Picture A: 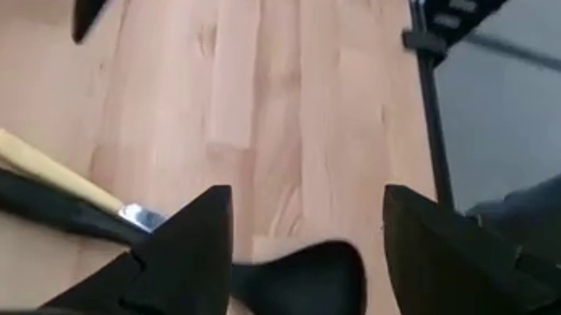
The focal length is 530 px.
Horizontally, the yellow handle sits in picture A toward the left.
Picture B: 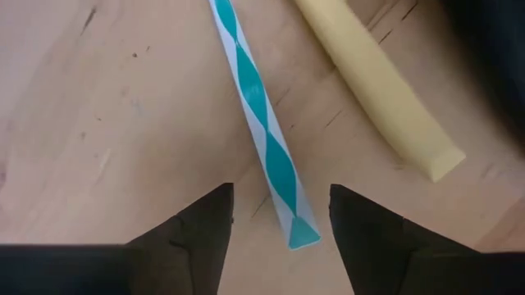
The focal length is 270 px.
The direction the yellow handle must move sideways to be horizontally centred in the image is left.
